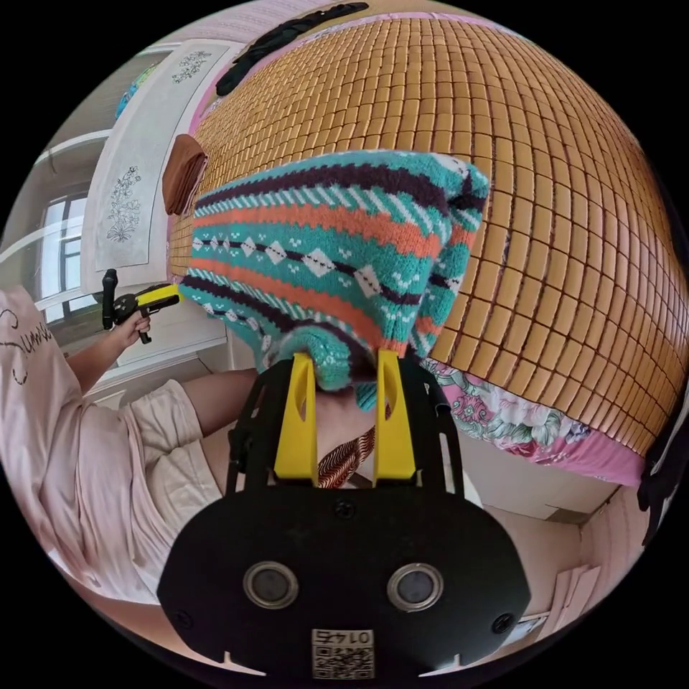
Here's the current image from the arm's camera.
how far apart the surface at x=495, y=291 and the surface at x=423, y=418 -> About 6.8 in.
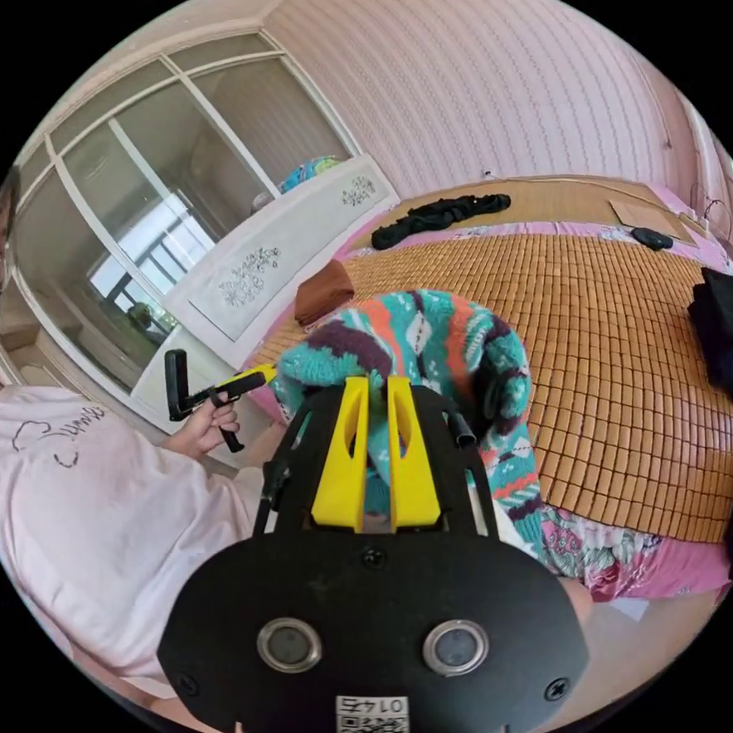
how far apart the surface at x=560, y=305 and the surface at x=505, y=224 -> About 22.1 in.
